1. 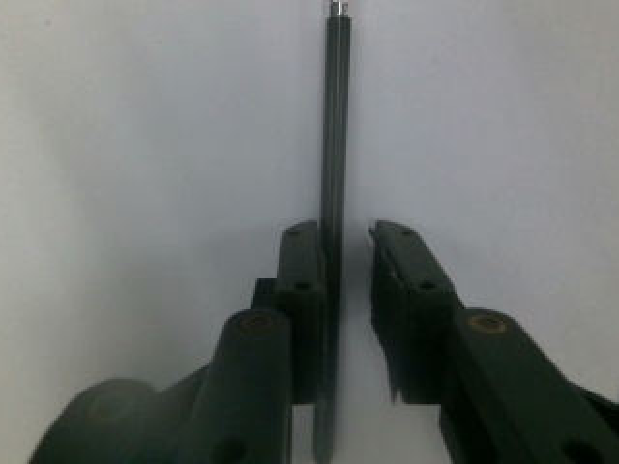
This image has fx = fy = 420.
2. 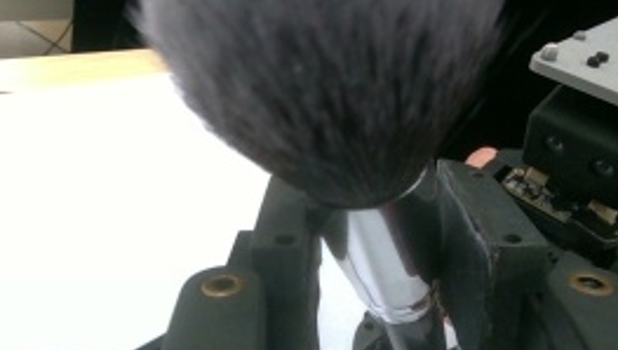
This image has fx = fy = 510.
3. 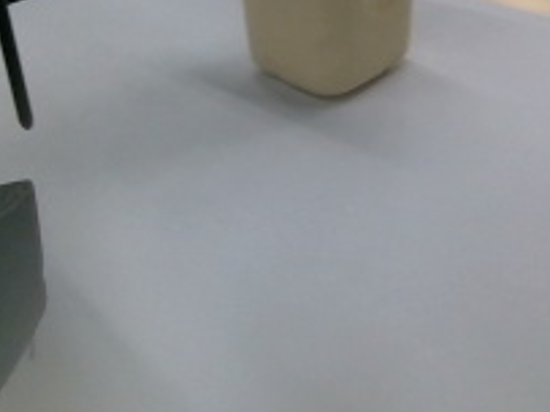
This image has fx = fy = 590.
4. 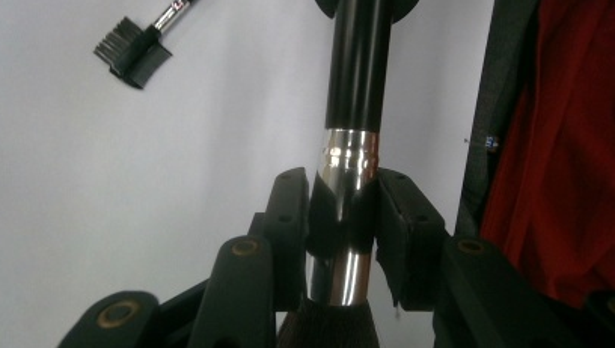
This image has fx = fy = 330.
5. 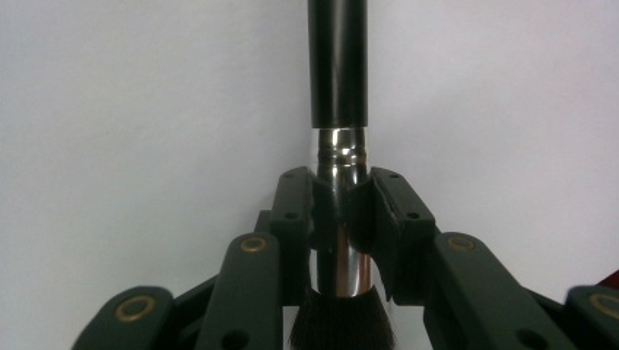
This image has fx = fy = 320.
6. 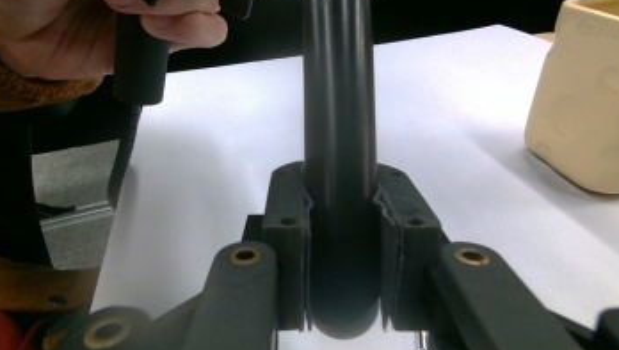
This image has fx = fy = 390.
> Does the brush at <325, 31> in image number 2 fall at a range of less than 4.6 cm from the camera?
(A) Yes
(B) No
B
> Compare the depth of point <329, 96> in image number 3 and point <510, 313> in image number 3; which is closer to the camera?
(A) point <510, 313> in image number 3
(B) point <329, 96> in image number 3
A
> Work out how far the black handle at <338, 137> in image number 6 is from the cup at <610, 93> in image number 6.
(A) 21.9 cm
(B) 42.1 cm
A
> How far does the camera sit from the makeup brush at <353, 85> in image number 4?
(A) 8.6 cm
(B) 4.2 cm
A
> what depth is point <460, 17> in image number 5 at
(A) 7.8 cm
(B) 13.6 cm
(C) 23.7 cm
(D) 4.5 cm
B
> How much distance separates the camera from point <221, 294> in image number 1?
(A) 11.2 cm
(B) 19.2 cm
A
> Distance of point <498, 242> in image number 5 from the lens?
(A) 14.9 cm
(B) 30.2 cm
A
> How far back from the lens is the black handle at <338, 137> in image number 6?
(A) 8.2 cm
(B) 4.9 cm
A
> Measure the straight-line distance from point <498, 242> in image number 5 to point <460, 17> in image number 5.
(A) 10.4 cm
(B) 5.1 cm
A
